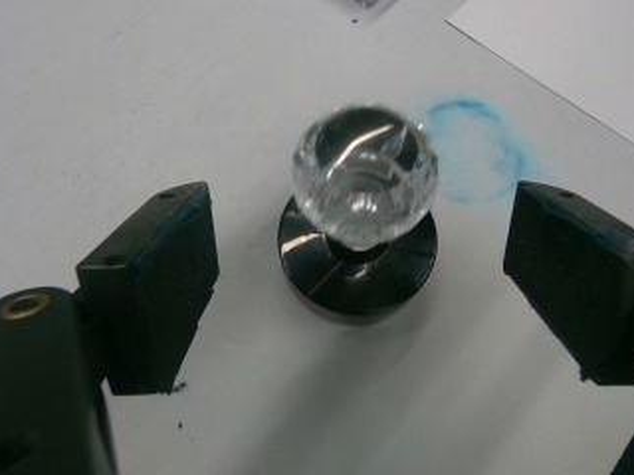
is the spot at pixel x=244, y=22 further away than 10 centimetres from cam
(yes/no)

yes

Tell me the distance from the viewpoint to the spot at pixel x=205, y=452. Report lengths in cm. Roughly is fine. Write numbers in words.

fourteen centimetres

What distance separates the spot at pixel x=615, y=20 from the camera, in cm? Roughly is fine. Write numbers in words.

twenty centimetres

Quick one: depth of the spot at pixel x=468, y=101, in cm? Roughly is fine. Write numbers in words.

eighteen centimetres

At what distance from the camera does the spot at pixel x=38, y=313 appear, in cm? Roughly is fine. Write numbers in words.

seven centimetres

